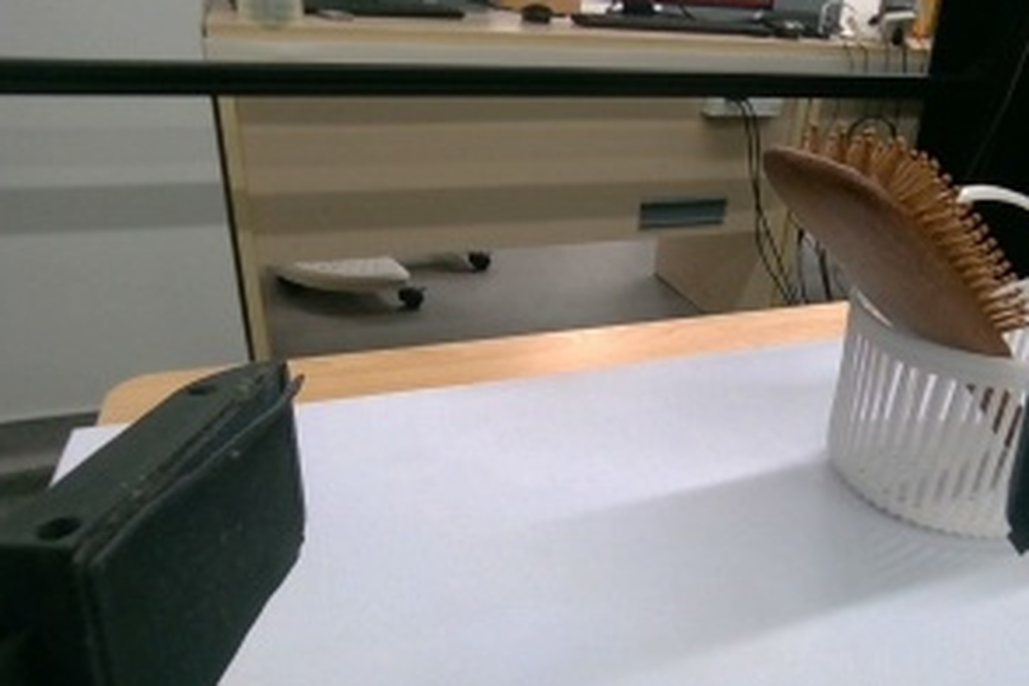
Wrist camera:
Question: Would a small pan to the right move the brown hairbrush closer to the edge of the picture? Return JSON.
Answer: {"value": "no"}

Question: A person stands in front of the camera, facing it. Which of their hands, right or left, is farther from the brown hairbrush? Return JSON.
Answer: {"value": "right"}

